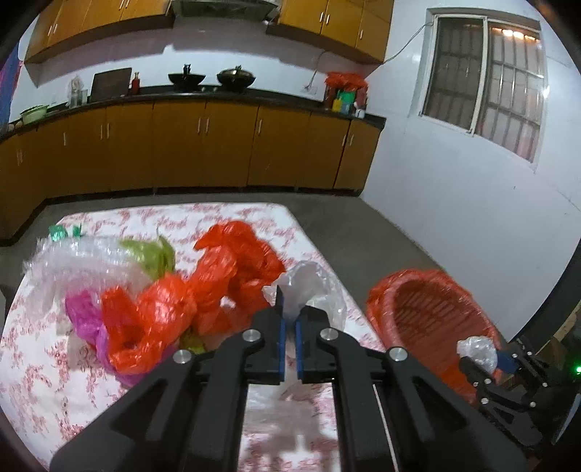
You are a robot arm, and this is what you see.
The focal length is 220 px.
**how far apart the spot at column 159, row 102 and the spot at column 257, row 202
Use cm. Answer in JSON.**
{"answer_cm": 106.5}

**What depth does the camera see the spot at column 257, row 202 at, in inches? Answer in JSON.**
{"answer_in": 66.0}

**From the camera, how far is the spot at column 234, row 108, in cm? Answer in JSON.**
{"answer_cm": 133.9}

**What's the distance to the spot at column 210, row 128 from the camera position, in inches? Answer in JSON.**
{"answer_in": 53.5}

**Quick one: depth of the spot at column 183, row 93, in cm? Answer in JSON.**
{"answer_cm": 114.8}

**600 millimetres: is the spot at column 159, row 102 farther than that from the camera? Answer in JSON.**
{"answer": true}

